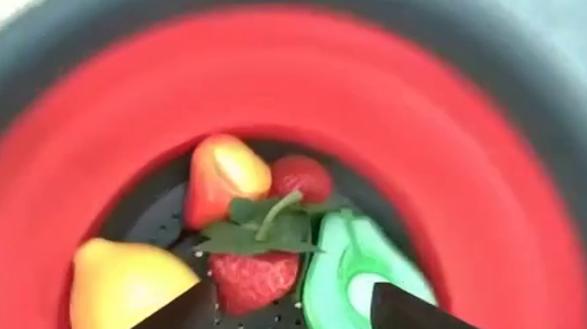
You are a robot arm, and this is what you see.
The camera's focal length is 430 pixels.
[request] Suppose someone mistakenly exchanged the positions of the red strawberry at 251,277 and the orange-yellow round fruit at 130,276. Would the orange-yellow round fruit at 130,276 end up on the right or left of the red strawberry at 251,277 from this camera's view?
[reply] right
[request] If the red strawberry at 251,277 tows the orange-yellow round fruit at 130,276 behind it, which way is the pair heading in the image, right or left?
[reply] right
